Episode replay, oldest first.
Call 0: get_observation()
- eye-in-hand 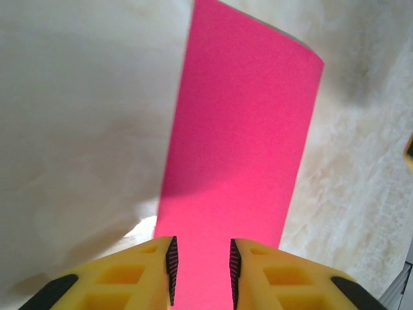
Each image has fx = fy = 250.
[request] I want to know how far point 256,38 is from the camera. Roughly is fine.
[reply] ~115mm.
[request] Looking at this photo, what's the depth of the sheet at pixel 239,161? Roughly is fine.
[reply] ~129mm.
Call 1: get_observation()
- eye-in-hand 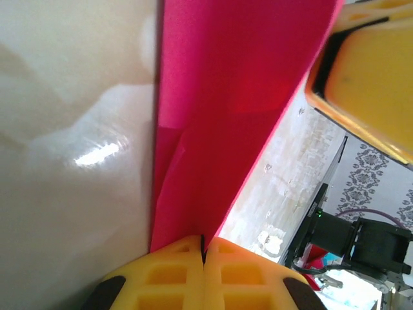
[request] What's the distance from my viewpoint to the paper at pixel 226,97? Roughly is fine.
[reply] ~64mm.
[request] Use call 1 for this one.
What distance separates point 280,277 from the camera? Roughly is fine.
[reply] ~63mm.
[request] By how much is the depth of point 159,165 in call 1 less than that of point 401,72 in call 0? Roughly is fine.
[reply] 173mm.
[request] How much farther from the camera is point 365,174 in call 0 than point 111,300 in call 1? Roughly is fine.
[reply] 192mm.
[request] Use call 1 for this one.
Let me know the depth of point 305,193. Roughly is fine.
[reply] ~331mm.
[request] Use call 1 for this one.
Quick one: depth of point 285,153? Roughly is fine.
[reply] ~174mm.
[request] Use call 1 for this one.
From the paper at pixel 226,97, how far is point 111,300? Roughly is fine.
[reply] ~54mm.
